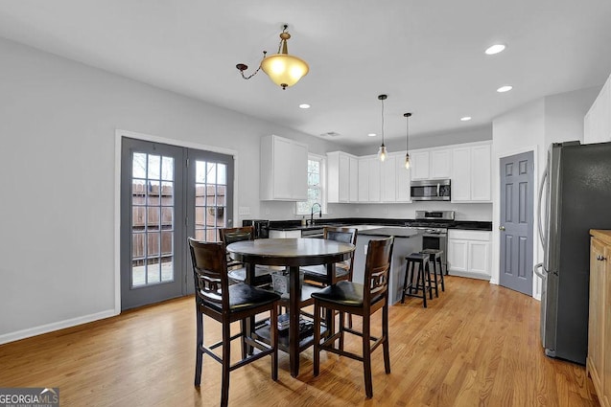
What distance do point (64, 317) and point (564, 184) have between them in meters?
4.68

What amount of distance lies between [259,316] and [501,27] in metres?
3.56

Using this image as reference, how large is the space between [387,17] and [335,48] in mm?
588

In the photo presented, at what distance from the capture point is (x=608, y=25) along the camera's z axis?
8.12 ft

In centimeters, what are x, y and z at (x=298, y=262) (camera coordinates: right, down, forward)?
(-4, 40, 205)

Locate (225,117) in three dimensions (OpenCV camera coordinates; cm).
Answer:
(-120, -130, 460)

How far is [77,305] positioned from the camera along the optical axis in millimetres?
3165

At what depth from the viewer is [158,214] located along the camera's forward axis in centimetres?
384

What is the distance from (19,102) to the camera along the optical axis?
281 centimetres

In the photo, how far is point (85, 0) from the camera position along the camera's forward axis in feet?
7.23

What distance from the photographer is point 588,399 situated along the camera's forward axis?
6.45 feet

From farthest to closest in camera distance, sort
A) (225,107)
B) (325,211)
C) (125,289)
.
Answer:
(325,211)
(225,107)
(125,289)

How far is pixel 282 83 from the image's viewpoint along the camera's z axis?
2236 millimetres

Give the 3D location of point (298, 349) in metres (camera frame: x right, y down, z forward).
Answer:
(-0.05, 1.06, 2.22)

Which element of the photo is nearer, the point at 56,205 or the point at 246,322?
the point at 246,322

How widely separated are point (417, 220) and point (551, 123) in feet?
9.45

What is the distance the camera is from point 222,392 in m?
1.85

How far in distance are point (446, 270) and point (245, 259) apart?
4.59m

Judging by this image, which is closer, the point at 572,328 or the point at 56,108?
the point at 572,328

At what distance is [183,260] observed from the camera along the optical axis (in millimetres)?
4103

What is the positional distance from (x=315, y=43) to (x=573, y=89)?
3.40 m

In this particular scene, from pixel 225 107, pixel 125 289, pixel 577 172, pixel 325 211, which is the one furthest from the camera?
pixel 325 211
